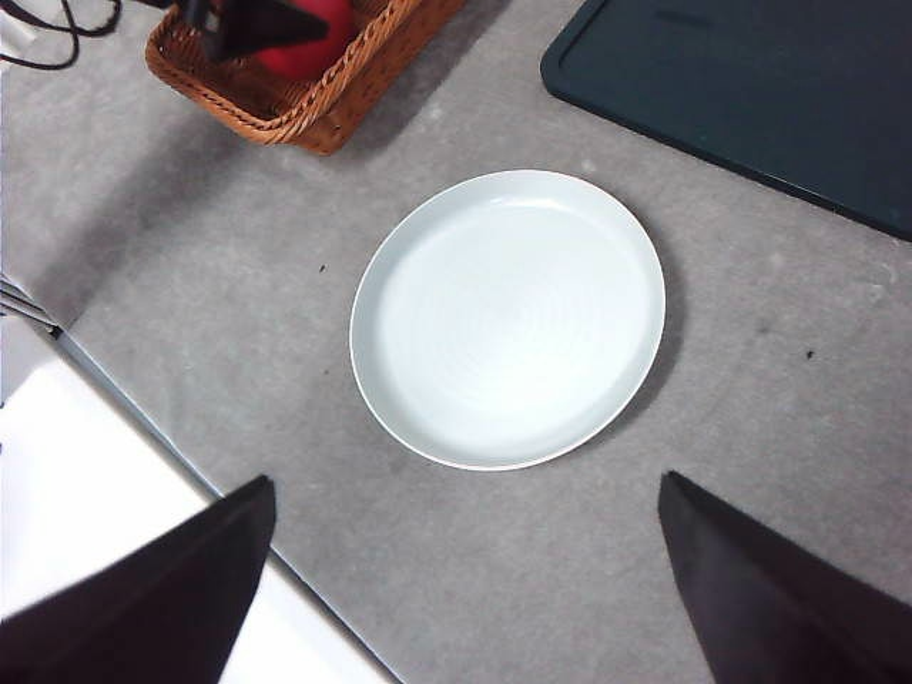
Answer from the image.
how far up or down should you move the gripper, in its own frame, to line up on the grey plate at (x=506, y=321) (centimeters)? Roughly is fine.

It's 6 centimeters down.

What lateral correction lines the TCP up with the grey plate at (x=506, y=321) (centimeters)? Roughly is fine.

2 centimeters right.

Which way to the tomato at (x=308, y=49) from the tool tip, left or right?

I'd say left.

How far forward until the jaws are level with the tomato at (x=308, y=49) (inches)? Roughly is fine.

16 inches or so.

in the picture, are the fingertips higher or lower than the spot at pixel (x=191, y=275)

The fingertips are lower in the picture.

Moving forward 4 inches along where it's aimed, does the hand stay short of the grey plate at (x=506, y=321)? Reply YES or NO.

YES

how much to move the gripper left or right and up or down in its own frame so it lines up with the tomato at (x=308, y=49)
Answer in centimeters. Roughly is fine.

It's 11 centimeters left and 10 centimeters up in the gripper's frame.

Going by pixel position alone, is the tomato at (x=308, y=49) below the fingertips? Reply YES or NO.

NO.

